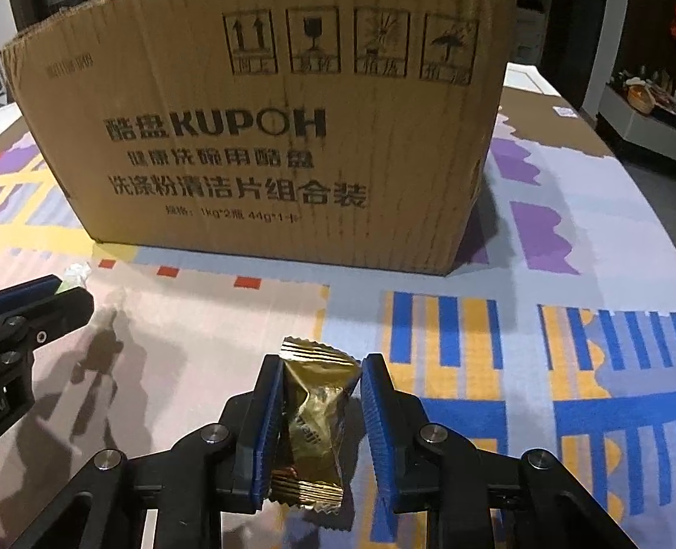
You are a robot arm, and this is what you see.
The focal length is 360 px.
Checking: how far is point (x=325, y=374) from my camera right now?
11.3 centimeters.

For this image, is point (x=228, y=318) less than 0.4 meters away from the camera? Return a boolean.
True

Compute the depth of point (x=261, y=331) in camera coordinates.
16.9 centimeters.

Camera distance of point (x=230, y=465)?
6.8 centimeters.

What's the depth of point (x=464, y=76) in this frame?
10.0 centimeters.

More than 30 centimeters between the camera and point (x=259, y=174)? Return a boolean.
False

